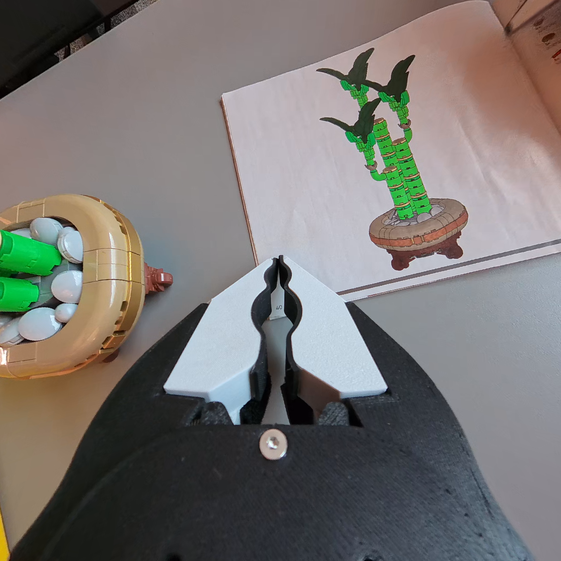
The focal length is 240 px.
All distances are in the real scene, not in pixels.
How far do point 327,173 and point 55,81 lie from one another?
0.268 metres

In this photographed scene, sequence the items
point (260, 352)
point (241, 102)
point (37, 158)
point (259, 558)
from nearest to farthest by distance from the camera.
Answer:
point (259, 558), point (260, 352), point (241, 102), point (37, 158)

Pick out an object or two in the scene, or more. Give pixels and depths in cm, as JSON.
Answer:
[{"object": "lego plant", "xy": [60, 279], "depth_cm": 11.2}, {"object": "open instruction book", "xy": [303, 157], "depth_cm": 16.5}, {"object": "grey desk", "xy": [136, 127], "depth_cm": 19.3}]

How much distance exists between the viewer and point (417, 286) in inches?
5.55

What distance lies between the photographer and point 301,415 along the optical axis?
0.455 ft

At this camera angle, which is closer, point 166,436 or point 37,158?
point 166,436

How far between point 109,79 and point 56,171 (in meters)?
0.093

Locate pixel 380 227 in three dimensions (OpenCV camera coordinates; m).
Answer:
(0.064, -0.034, 0.150)

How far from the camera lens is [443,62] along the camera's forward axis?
0.523 feet

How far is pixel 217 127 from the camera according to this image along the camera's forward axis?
0.593 ft

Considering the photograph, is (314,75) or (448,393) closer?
(448,393)

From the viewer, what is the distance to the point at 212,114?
0.184 m

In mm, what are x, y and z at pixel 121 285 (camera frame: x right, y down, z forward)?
(-79, 3, 118)

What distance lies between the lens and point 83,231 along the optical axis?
119mm

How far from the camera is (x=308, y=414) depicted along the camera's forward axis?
138mm

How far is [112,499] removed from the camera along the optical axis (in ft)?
0.141

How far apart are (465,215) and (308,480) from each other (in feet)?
0.539

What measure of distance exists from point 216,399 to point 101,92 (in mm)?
278
